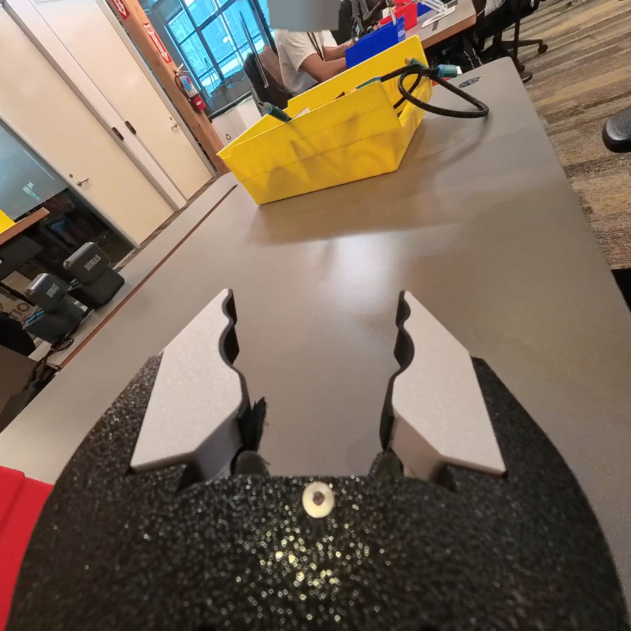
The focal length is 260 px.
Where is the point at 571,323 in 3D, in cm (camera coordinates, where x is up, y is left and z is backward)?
(-0.5, -14.1, -14.6)

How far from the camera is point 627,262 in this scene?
0.864 metres

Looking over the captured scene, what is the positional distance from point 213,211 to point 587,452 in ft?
2.221

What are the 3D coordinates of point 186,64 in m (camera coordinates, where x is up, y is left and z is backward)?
(3.994, 2.051, -4.208)

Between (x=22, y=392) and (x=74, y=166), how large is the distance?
419.3 cm

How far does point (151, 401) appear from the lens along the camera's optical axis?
0.237ft

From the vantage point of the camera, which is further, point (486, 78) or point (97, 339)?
point (486, 78)

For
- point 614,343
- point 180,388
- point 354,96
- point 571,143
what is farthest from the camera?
point 571,143

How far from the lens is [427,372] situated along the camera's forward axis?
0.270 feet

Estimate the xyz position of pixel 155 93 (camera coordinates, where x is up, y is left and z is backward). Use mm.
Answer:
(3398, 2446, -4058)

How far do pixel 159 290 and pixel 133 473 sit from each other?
1.421 ft

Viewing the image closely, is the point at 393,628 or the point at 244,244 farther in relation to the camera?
the point at 244,244

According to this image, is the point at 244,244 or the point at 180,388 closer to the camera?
the point at 180,388

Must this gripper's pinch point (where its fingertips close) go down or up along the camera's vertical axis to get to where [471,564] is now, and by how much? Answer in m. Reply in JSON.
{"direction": "down", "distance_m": 0.055}

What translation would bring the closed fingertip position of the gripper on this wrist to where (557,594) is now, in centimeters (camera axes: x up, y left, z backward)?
(-5.9, -3.8, 11.0)

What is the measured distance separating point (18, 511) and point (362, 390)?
174 millimetres

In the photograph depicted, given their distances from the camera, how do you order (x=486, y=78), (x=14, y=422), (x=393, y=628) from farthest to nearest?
(x=486, y=78), (x=14, y=422), (x=393, y=628)

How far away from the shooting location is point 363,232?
293 millimetres

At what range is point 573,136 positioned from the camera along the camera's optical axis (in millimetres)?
1405

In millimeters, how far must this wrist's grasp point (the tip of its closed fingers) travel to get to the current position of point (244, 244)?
291

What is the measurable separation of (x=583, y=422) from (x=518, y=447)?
3.60 inches

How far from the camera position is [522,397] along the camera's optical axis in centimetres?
13.2

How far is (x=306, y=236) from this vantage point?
343 millimetres

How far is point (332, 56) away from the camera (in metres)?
1.851

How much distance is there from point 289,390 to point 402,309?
0.111 metres

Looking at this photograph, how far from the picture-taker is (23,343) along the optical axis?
1.548 meters

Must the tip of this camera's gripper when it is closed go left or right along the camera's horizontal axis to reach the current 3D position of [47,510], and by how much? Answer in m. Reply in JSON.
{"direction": "left", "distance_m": 0.052}
